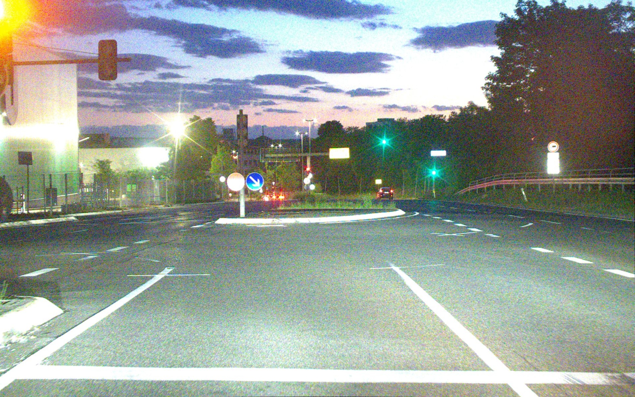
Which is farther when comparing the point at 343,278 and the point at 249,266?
the point at 249,266

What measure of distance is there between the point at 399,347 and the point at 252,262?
10.1 m

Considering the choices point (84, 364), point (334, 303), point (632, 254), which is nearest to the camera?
point (84, 364)

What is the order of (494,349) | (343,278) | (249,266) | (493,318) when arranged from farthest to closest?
(249,266), (343,278), (493,318), (494,349)

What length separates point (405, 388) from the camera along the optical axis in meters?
8.03

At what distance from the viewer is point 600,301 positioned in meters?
14.0

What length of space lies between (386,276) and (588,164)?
57.3 metres

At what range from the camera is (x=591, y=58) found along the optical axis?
2465 inches

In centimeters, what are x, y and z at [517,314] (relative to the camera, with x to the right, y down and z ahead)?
(224, 132, 1254)

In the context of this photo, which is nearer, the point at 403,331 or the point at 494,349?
the point at 494,349

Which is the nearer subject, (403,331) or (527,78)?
(403,331)

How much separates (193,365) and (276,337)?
1.75 meters

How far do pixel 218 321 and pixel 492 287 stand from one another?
5264 mm

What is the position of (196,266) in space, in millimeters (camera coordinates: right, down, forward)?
(-2007, 1205, 19190)

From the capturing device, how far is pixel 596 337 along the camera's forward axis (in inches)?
427

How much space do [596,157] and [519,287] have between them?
56.4m

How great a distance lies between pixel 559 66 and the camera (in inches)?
2879

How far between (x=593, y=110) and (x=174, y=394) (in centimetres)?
6702

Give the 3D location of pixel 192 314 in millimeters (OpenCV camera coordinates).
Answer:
(-1355, 1305, 12459)

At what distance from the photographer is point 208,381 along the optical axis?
27.1 ft

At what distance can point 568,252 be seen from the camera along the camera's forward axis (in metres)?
23.0

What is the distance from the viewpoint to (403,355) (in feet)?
31.4

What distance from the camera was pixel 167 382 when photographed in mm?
8263
